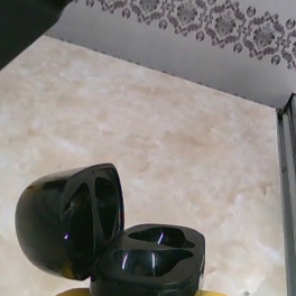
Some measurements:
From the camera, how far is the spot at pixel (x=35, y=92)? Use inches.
It's roughly 20 inches from the lens.

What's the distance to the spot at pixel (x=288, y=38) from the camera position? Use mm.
Roughly 652 millimeters.

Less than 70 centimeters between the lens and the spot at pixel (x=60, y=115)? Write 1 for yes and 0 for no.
1

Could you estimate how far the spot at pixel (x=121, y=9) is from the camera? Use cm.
69 centimeters, roughly.

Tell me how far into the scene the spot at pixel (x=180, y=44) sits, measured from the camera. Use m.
That's 0.69 meters.

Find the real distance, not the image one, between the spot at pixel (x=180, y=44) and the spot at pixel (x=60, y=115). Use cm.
The distance is about 29 centimeters.

